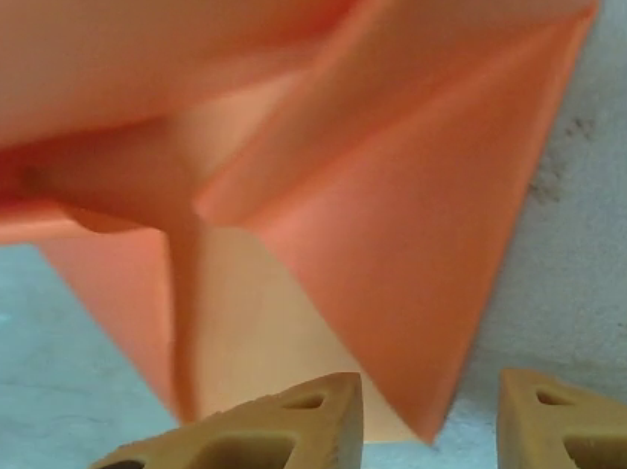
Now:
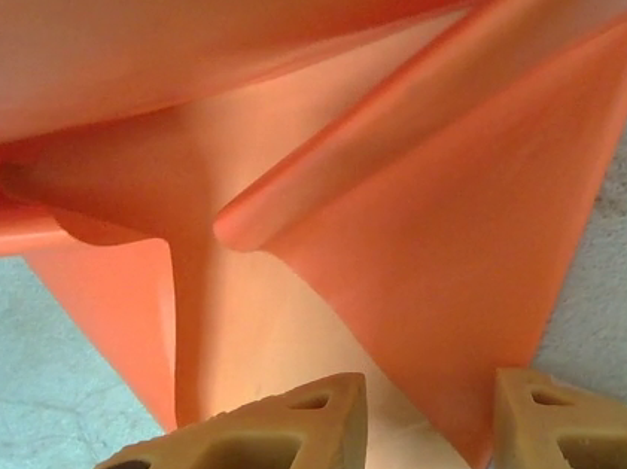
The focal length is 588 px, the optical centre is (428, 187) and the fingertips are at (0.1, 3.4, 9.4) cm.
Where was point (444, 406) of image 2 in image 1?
[400, 381]
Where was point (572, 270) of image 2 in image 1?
[513, 252]
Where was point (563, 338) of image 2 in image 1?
[509, 313]
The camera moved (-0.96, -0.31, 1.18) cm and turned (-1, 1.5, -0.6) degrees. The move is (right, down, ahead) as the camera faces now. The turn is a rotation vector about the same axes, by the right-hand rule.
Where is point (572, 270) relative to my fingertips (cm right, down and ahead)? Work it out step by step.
Match in image 1: (513, 252)
Lens distortion: small
Corrected for the turn = (513, 252) rotated by (1, -1.5, 0.6) degrees = (497, 242)
Parallax in x = 497 - 572 = -75 px
Pixels from centre = 497 - 428 = 69 px
Depth = (focal length · move right - pixels from centre · move ahead) / parallax = (588 · (-0.96) - 69 · 1.18) / (-75) = (-564.48 - 81.42) / (-75) = -645.9 / (-75) = 8.6 cm
Right of the camera = (x - centre x) · depth / focal length = (572 - 428) · 8.6 / 588 = 2.1 cm
Down from the camera = (y - centre y) · depth / focal length = (270 - 187) · 8.6 / 588 = 1.2 cm
From the fingertips = (right, down, depth) - fingertips = (2.1, 1.2, 8.6) - (0.1, 3.4, 9.4) = (2.0, -2.2, -0.8) cm
Would the fingertips close on that exact spot? no
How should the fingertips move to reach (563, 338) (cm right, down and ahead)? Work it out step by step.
Match in image 1: (509, 313)
Lens distortion: small
Corrected for the turn = (509, 313) rotated by (1, -1.5, 0.6) degrees = (492, 303)
Parallax in x = 492 - 563 = -71 px
Pixels from centre = 492 - 428 = 64 px
Depth = (focal length · move right - pixels from centre · move ahead) / parallax = (588 · (-0.96) - 64 · 1.18) / (-71) = (-564.48 - 75.52) / (-71) = -640 / (-71) = 9.0 cm
Right of the camera = (x - centre x) · depth / focal length = (563 - 428) · 9.0 / 588 = 2.1 cm
Down from the camera = (y - centre y) · depth / focal length = (338 - 187) · 9.0 / 588 = 2.3 cm
From the fingertips = (right, down, depth) - fingertips = (2.1, 2.3, 9.0) - (0.1, 3.4, 9.4) = (2.0, -1.1, -0.4) cm
Would the fingertips close on that exact spot? maybe
